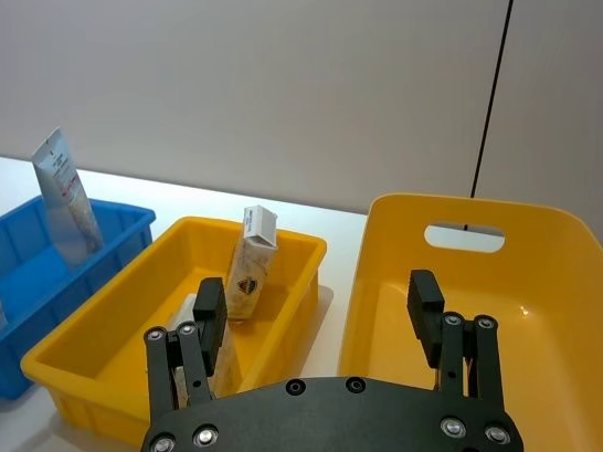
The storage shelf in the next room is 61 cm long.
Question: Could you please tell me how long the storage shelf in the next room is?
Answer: It is 61 cm long.

Question: In this picture, how far from the camera is point 600,104, in cm?
Answer: Around 49.6 cm.

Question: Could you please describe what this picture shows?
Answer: A black two-fingered gripper is in front of a blue bin, a yellow bin and a larger yellow-orange tub on a white surface, with some packages standing in the blue and smaller yellow bins.

Question: Figure out whether point 371,104 or the point at 67,197 is nearer the camera.
Answer: The nearer one is the point at 67,197.

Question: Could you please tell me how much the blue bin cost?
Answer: I can't tell from the photo.

Question: Which object lies further away from the lens, point 357,20 or point 578,19?
Answer: I think point 357,20.

Question: What's the depth to point 21,292, in cm?
Answer: 50.3 cm, roughly.

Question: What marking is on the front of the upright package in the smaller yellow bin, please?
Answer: It has a small dark diamond-shaped mark on it.

